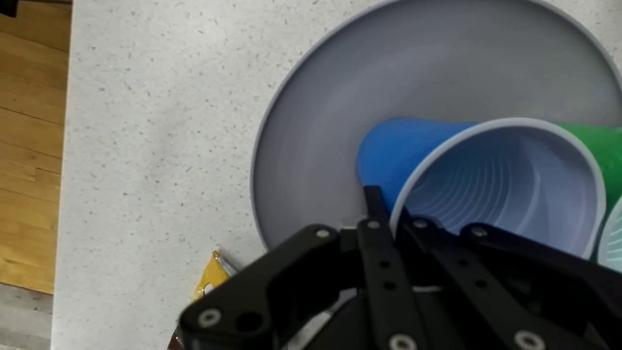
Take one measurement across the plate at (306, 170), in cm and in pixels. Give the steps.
Real span ≈ 21.9 cm
Edges: (253, 155), (583, 34)
Span in the image = √((583 − 253)² + (155 − 34)²) = 351 px
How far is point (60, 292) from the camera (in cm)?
30.6
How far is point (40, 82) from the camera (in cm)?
108.3
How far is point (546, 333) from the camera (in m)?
0.071
